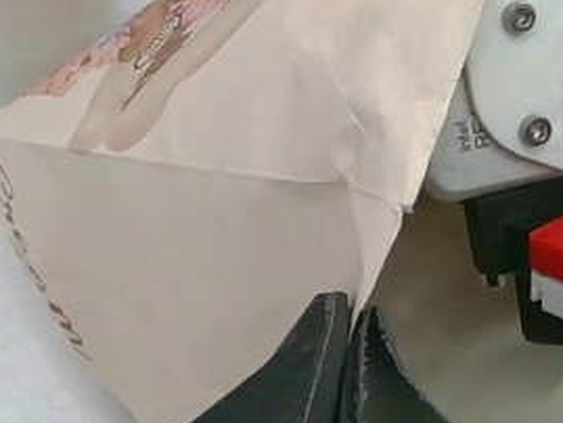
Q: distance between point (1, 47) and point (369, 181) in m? 0.264 meters.
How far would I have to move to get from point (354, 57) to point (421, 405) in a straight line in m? 0.078 meters.
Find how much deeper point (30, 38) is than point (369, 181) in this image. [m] 0.218 meters.
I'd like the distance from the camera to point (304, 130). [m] 0.160 meters.
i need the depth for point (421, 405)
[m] 0.094 meters.
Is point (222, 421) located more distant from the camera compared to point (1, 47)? No.
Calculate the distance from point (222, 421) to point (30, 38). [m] 0.305 meters.
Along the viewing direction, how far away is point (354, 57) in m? 0.153 meters.
